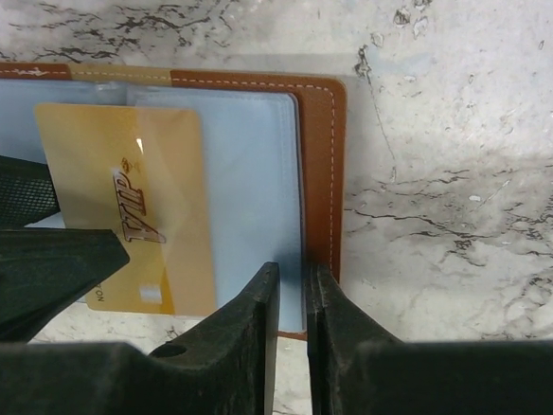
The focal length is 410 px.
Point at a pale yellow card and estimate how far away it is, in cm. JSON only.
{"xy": [121, 151], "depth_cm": 13.8}
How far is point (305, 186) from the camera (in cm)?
14.3
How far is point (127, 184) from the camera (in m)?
0.14
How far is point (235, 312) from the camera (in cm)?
9.6
